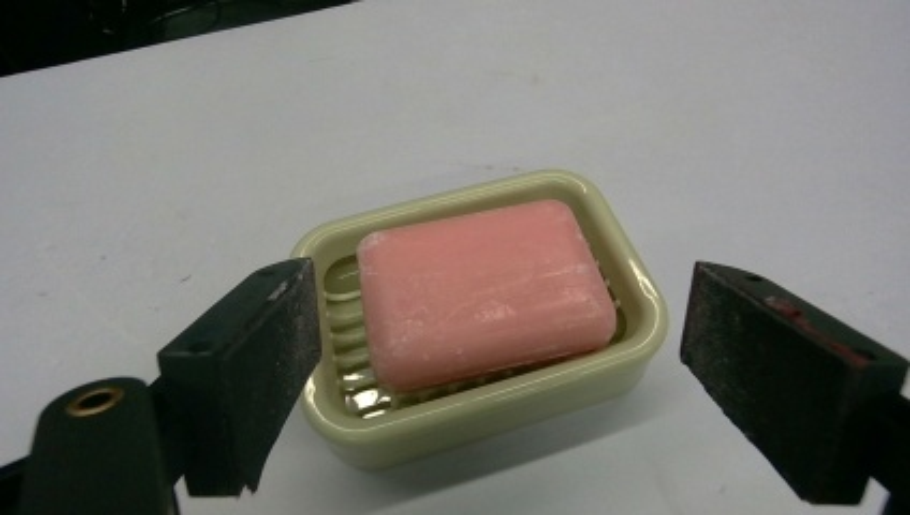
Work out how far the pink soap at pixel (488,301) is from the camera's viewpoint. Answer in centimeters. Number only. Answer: 14.3
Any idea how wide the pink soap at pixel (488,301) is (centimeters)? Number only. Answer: 5.2
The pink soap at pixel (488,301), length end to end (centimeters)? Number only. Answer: 7.4
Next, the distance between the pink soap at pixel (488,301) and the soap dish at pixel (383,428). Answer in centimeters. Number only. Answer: 4.9
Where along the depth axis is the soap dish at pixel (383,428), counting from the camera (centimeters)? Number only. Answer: 13.6
